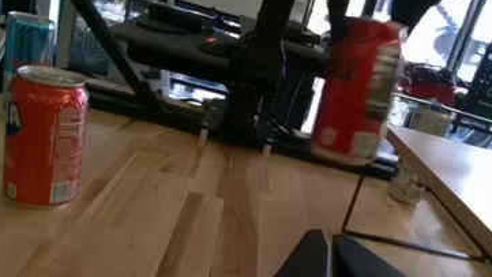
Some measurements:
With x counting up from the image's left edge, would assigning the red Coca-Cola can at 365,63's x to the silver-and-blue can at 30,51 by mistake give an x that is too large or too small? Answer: Too large.
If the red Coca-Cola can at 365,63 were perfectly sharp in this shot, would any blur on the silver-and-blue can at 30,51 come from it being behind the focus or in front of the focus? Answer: Behind the focus.
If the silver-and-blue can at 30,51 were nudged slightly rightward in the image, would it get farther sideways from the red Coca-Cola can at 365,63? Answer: No.
